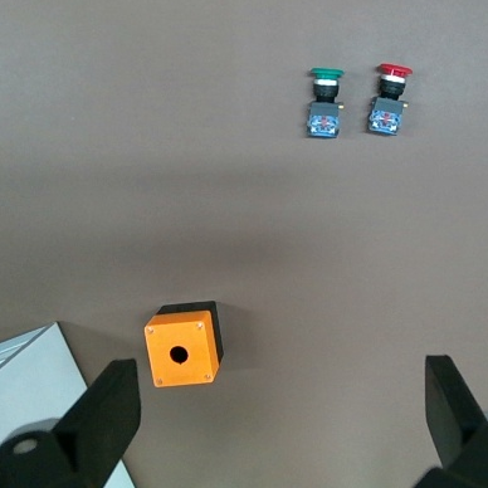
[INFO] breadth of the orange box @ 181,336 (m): 0.085
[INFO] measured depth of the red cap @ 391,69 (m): 0.548
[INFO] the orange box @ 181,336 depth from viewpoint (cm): 56.5
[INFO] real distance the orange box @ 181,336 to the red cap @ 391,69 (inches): 15.4
